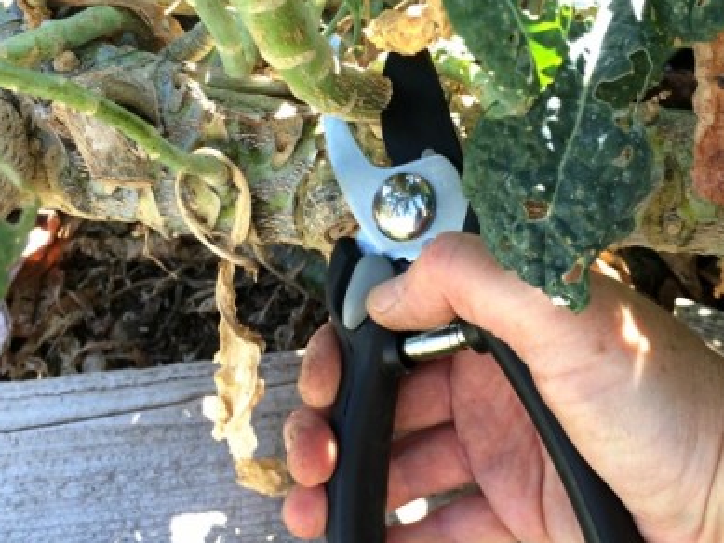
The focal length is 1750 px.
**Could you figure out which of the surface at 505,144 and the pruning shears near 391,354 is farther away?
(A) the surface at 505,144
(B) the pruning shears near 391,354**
(B) the pruning shears near 391,354

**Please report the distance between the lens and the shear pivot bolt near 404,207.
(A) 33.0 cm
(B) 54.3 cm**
(B) 54.3 cm

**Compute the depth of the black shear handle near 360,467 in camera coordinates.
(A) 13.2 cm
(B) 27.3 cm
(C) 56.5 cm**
(C) 56.5 cm

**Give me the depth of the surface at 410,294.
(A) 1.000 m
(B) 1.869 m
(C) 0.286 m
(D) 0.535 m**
(D) 0.535 m

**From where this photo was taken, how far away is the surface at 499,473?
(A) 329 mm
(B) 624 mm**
(B) 624 mm

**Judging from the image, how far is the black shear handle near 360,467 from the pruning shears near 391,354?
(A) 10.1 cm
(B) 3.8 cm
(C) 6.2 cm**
(B) 3.8 cm

